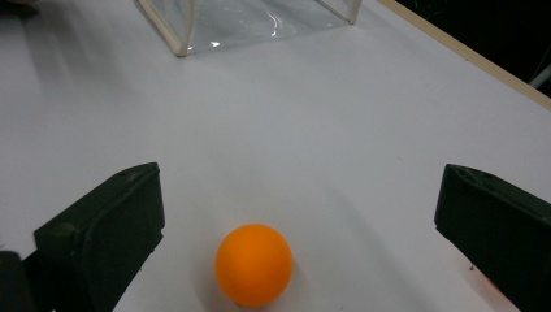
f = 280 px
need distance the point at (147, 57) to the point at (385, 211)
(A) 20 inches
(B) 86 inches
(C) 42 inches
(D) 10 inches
(D)
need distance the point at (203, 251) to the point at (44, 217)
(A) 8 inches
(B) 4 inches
(B)
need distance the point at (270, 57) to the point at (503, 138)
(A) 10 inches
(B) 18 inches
(A)
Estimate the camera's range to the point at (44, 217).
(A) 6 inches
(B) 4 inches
(A)
